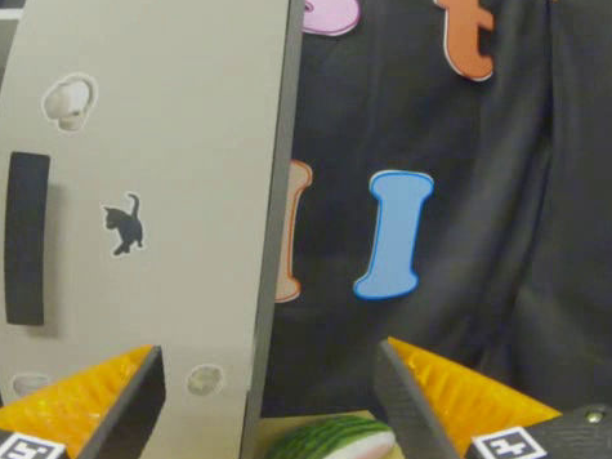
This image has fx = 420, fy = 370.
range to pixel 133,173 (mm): 341
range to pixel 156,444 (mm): 413
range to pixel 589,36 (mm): 887
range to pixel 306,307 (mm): 876
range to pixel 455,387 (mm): 119
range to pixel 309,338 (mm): 896
